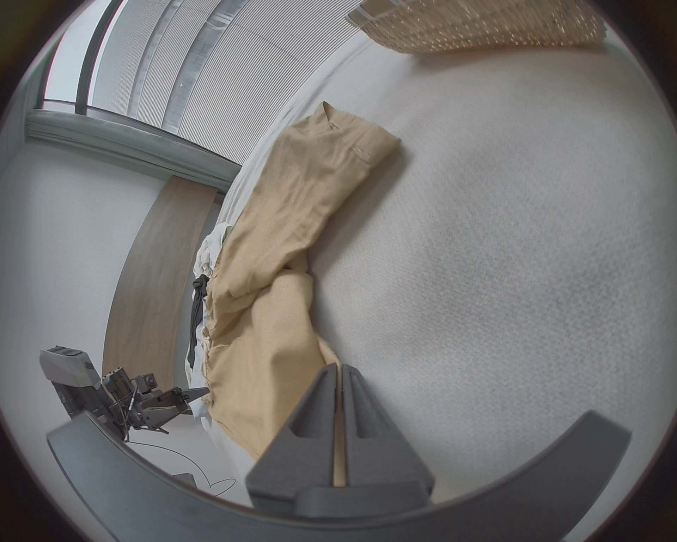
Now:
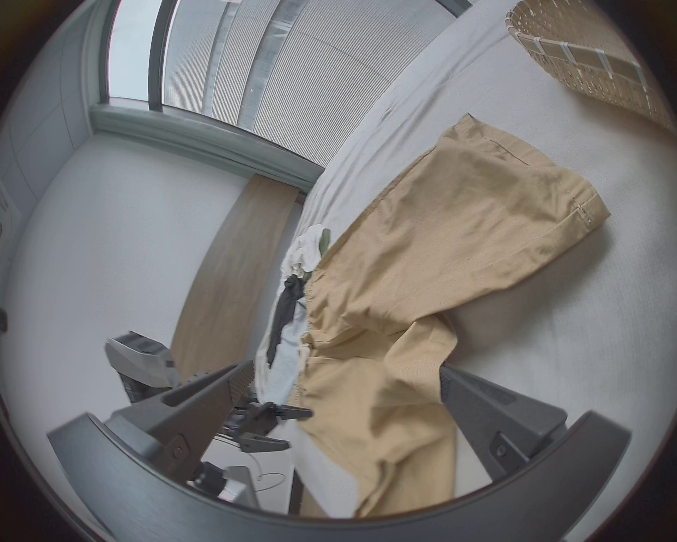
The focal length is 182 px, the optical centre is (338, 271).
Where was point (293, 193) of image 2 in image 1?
[211, 194]
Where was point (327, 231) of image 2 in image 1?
[229, 227]
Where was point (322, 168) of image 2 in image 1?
[239, 167]
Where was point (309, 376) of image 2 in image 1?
[212, 367]
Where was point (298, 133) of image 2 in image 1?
[215, 131]
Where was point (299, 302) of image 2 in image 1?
[204, 299]
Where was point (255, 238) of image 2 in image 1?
[173, 243]
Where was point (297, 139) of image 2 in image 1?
[215, 138]
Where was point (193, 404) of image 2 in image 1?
on the gripper
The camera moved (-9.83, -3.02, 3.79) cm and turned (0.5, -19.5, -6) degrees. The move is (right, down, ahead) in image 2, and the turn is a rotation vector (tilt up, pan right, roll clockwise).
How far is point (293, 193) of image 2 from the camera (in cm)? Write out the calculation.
In image 1: (211, 194)
Lens distortion: too large to triangulate
Depth by eye ≈ 135.5 cm
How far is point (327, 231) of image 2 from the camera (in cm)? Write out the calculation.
In image 1: (229, 227)
Lens distortion: too large to triangulate
Depth by eye ≈ 55.8 cm
